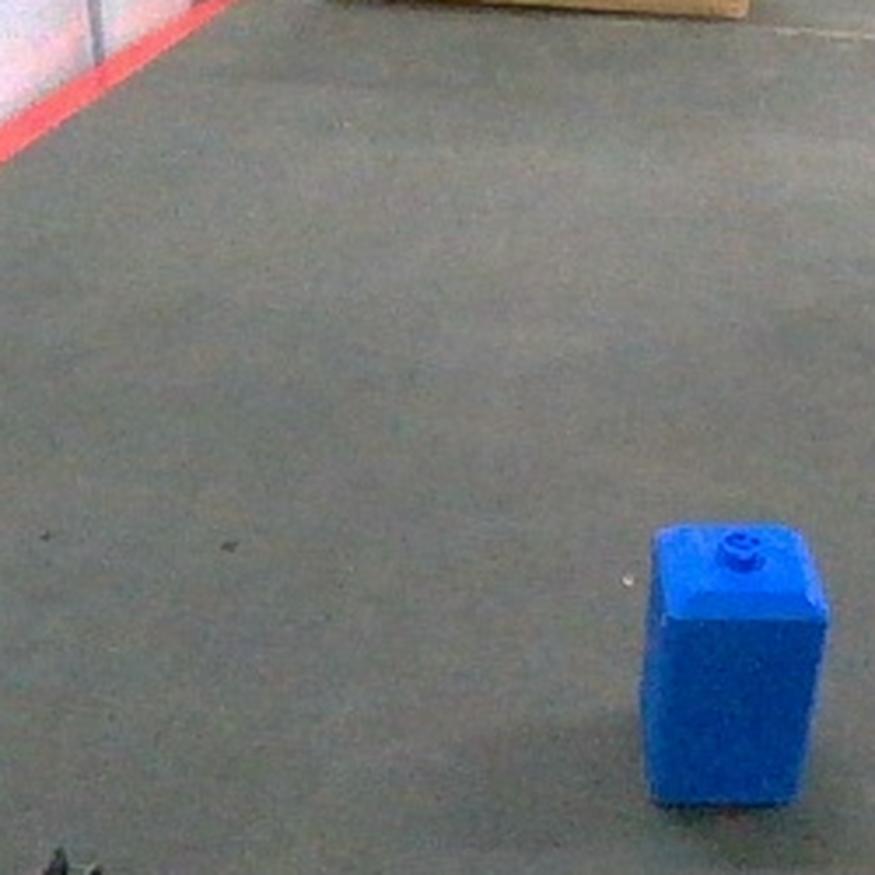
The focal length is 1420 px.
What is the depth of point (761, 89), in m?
1.259
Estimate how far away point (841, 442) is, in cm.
64.5
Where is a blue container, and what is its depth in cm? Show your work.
Position in the image: (740, 603)
Endpoints: (720, 806), (747, 528)
Span in pixels = √((747 − 720)² + (806 − 528)²) = 279 px
Actual span ≈ 8.4 cm
Distance = focal length × actual span / span in pixels = 1420 × 8.4 / 279 = 42.8 cm
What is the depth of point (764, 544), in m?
0.409
